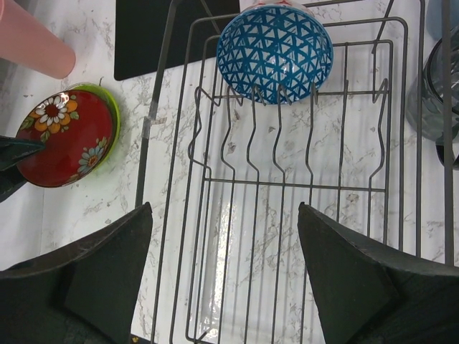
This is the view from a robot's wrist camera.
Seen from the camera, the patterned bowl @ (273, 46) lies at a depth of 0.32 metres.
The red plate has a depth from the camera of 0.44 metres.
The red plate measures 0.16 metres across.
